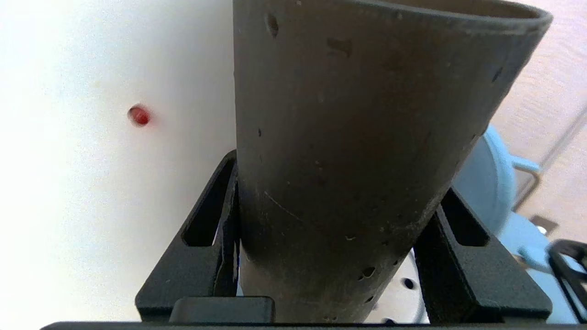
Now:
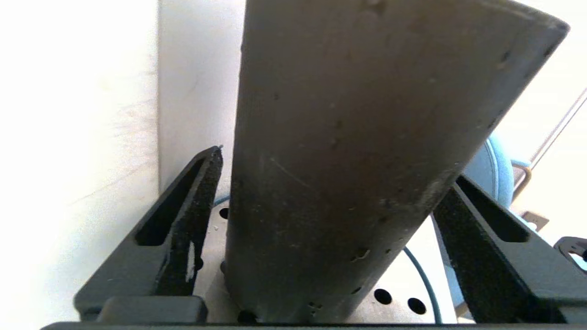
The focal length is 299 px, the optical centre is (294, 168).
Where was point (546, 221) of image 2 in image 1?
[555, 224]
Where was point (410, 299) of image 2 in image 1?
[400, 276]
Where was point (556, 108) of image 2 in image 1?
[566, 113]
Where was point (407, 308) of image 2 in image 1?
[397, 281]
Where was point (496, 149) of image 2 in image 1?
[498, 152]
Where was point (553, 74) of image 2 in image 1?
[564, 80]
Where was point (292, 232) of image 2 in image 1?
on the gripper
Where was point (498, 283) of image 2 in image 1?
on the gripper
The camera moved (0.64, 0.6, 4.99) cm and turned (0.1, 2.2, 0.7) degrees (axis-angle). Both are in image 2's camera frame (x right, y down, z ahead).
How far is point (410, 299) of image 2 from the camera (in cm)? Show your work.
In image 1: (400, 276)
Lens distortion: small
Without the rotation = (400, 276) rotated by (-0.1, -2.2, -0.7) degrees = (389, 274)
Shift in y = 274 - 299 = -25 px
Pixels from centre = 274 - 168 = 106 px
Depth = (focal length · move down - pixels from centre · move ahead) / shift = (299 · 0.6 - 106 · 4.99) / (-25) = (179.4 - 528.94) / (-25) = -349.54 / (-25) = 14.0 cm
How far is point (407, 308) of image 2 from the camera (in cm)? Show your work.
In image 1: (397, 281)
Lens distortion: small
Without the rotation = (397, 281) rotated by (-0.1, -2.2, -0.7) degrees = (386, 279)
Shift in y = 279 - 308 = -29 px
Pixels from centre = 279 - 168 = 111 px
Depth = (focal length · move down - pixels from centre · move ahead) / shift = (299 · 0.6 - 111 · 4.99) / (-29) = (179.4 - 553.89) / (-29) = -374.49 / (-29) = 12.9 cm
